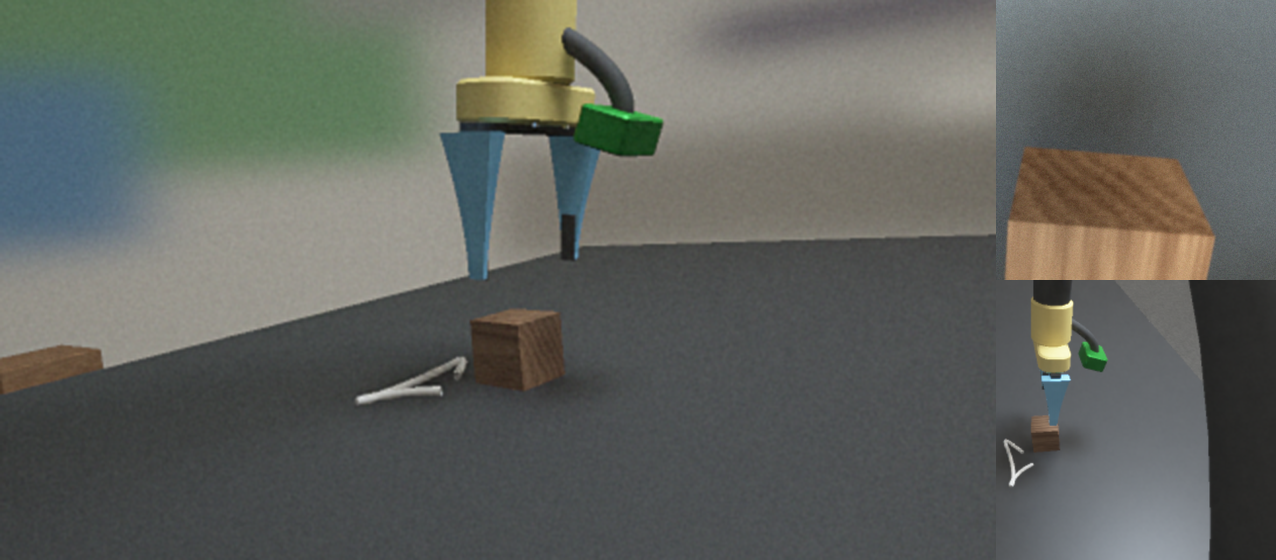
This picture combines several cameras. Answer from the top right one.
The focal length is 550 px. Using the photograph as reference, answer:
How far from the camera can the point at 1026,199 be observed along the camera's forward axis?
0.404ft

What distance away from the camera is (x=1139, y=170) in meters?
0.15

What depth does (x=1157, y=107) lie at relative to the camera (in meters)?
0.15

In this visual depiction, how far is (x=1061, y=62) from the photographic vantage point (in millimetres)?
147

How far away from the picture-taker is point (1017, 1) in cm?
14.0

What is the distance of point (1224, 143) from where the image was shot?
0.525ft

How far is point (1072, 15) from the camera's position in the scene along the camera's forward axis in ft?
0.47
